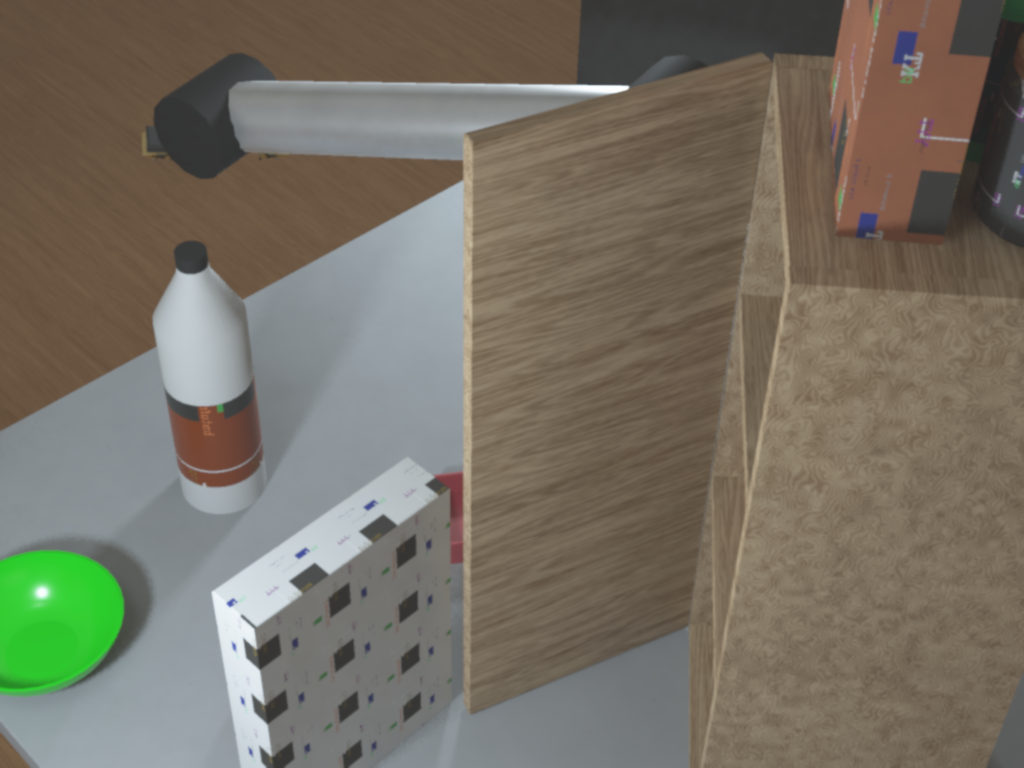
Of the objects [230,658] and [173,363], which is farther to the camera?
[173,363]

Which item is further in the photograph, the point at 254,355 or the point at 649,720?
the point at 254,355

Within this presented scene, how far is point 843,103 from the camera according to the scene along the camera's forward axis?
1029 millimetres

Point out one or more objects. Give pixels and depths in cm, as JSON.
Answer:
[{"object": "bottle", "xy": [209, 386], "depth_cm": 156.2}, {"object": "box", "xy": [343, 629], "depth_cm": 131.2}]

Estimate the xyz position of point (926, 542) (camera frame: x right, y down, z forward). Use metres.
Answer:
(0.283, 0.108, 1.121)

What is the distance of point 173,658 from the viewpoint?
5.095 ft

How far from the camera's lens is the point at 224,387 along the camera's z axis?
1.570 meters

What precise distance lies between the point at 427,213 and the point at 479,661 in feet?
2.479

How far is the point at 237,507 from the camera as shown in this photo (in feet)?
5.529

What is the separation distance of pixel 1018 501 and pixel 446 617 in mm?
537

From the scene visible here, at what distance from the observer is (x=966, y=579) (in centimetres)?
114.3

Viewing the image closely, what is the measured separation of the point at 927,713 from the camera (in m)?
1.253

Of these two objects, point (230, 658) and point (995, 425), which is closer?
point (995, 425)

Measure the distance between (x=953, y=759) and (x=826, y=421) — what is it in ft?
1.285

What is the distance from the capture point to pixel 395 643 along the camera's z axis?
4.551 feet

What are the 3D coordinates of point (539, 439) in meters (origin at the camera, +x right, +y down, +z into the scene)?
(0.022, 0.044, 1.300)

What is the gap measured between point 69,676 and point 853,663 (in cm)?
70.1

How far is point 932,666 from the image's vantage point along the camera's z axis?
1.213 meters
